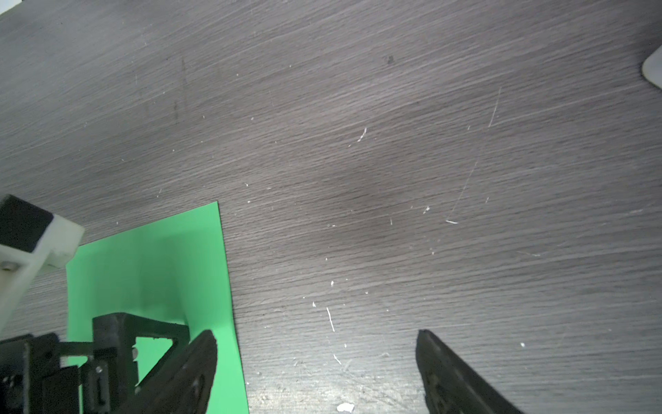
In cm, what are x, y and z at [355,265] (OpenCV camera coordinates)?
(2.9, 4.0, 17.6)

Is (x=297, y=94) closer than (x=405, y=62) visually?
No

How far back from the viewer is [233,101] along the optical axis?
0.22 m

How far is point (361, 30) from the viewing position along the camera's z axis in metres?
0.20

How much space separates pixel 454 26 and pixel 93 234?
0.38m

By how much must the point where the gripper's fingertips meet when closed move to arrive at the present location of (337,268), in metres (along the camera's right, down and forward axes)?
(0.016, -0.007, 0.084)

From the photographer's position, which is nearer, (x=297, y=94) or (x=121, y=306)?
(x=297, y=94)

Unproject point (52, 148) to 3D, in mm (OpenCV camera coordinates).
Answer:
(-318, -68, 278)

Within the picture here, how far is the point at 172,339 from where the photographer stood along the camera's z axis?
0.633 feet

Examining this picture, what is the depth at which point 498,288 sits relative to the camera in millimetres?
152

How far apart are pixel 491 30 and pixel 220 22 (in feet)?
0.79

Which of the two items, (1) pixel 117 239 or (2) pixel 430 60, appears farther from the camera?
(1) pixel 117 239

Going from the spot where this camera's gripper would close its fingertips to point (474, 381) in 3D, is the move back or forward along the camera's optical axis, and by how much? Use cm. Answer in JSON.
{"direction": "back", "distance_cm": 2.9}

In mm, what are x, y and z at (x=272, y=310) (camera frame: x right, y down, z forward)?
(-36, 77, 188)

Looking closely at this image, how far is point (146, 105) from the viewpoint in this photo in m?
0.25

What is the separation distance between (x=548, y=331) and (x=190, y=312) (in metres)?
0.26

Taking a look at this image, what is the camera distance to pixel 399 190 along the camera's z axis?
0.570 feet

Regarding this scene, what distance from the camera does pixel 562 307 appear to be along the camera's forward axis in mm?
142

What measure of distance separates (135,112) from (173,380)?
27.5 cm

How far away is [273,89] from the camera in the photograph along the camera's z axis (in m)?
0.21

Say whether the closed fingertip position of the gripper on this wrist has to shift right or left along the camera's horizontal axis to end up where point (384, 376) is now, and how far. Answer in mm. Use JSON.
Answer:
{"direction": "right", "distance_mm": 49}

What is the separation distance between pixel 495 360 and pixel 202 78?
323mm

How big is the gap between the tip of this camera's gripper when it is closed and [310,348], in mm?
97

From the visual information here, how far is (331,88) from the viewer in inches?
7.71

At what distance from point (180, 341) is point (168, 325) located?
0.02m
